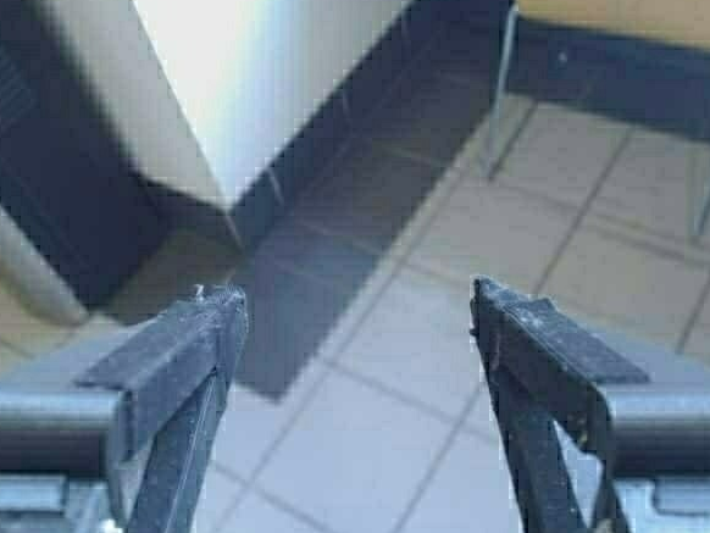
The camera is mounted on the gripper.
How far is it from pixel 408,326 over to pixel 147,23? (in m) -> 0.73 m
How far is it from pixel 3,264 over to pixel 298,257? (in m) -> 0.58 m
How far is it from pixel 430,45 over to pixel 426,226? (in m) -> 0.55 m
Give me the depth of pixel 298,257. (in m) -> 1.69 m
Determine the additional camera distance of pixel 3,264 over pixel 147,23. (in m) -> 0.34 m
